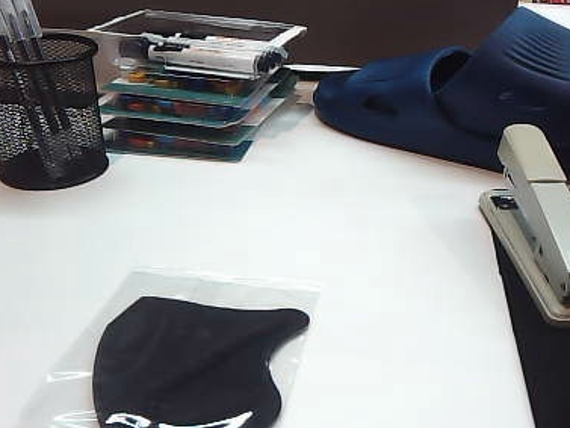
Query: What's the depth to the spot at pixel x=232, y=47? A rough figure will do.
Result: 25 inches from the camera.
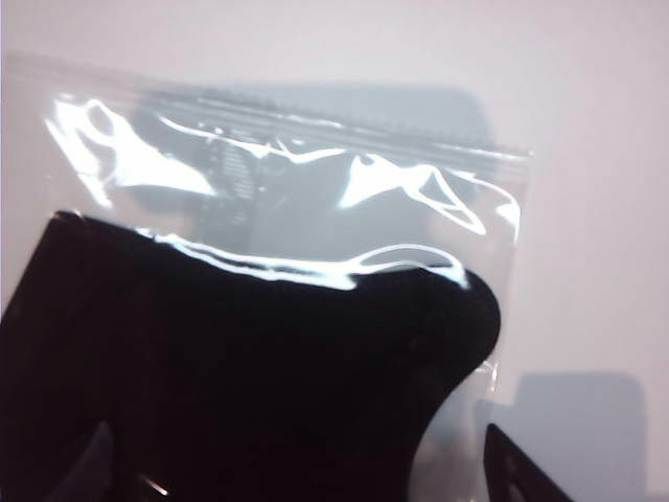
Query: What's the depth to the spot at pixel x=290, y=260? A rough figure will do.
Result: 4 inches from the camera.
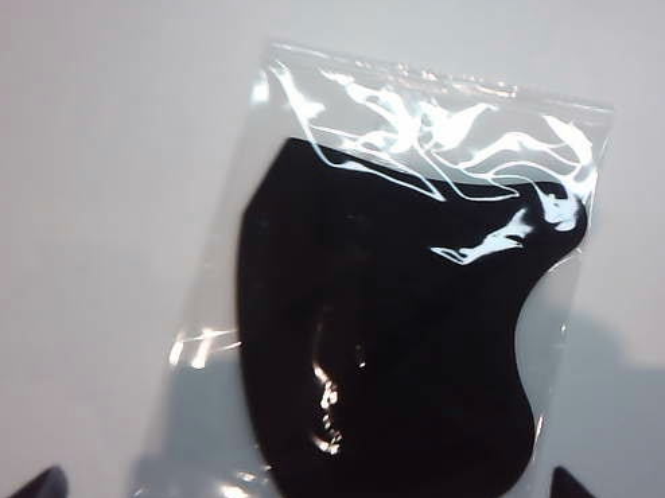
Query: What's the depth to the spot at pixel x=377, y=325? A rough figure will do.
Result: 8 inches from the camera.
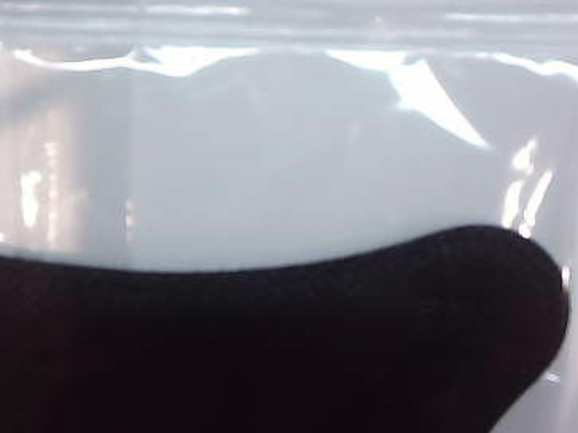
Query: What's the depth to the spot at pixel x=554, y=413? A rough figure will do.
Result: 4 inches from the camera.
